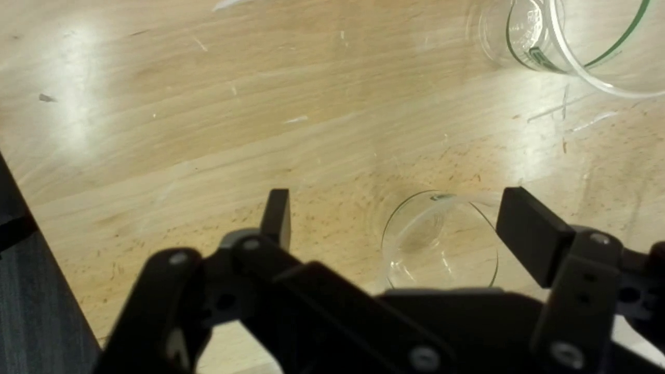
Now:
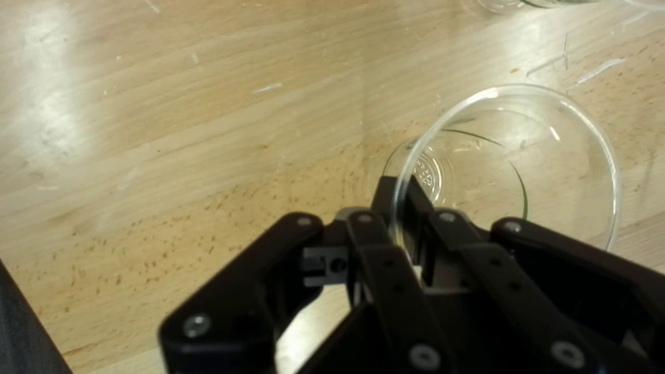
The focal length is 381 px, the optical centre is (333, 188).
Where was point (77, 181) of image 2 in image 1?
[123, 190]
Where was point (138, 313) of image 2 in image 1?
hidden
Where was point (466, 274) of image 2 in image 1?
on the gripper
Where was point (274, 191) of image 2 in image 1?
[294, 210]
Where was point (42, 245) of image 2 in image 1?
[89, 244]
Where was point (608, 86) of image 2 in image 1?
[601, 135]
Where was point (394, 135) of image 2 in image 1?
[403, 167]
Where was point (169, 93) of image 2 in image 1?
[209, 119]
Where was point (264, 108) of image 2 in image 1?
[290, 137]
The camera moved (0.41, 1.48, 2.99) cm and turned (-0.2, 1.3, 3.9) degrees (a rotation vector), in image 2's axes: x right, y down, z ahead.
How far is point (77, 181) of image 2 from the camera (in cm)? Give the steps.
Match in image 1: (123, 190)
Lens distortion: small
Corrected for the turn = (123, 190) rotated by (0.2, -1.3, -3.9) degrees = (112, 203)
Disparity in x = 112 - 77 = 35 px
Pixels from centre = 112 - 333 = -221 px
Depth = (focal length * move right - pixels from centre * move ahead) / disparity = (381 * 0.41 - (-221) * 2.99) / 35 = (156.21 - (-660.79)) / 35 = 817 / 35 = 23.3 cm
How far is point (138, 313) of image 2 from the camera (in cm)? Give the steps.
Match in image 1: hidden, so can't triangulate
Depth by eye ≈ 24.7 cm
